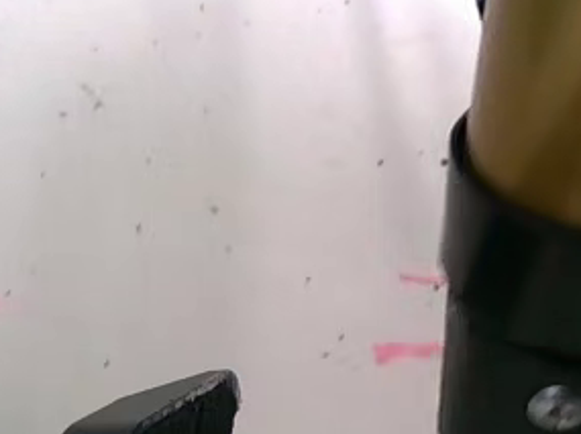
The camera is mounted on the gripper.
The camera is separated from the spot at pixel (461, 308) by 0.082 m.
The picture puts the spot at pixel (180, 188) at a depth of 0.174 m.
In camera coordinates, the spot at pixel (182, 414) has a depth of 0.085 m.
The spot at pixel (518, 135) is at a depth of 0.070 m.
